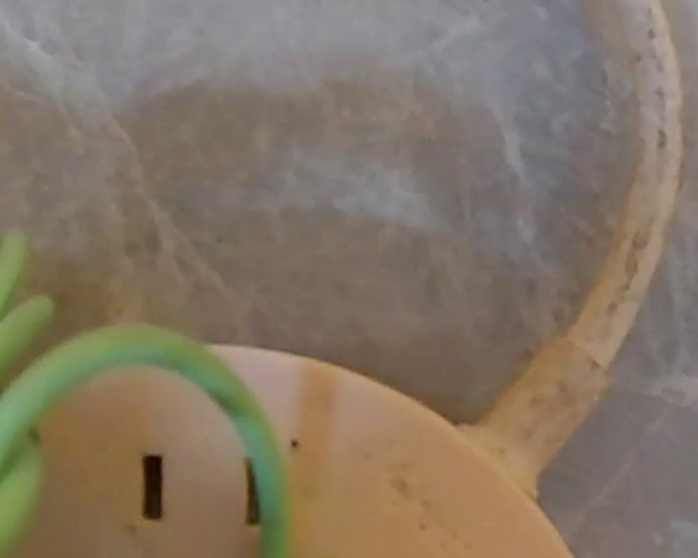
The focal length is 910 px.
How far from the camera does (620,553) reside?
0.13m

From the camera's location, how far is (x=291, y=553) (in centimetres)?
10.3

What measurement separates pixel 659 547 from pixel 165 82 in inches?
4.29

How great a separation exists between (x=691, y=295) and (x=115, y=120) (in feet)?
0.32

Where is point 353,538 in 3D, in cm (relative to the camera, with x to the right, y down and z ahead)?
(0.1, 3.1, 10.4)

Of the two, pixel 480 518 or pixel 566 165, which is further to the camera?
pixel 566 165

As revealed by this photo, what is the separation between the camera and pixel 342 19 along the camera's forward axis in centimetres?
14.4

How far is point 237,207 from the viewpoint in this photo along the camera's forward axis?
0.461 feet

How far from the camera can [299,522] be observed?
104 millimetres

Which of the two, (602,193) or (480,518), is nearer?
(480,518)

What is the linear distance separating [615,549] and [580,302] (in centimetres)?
3.9

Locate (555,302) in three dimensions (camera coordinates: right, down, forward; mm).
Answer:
(32, 4, 136)

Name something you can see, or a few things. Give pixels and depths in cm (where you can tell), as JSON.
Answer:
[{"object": "thick white cord", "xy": [630, 7]}, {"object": "socket", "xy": [390, 505], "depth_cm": 10.4}]

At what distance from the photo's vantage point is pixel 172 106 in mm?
144

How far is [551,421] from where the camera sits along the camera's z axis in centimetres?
13.3

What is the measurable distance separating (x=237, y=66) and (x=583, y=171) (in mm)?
58

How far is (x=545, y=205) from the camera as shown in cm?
13.8
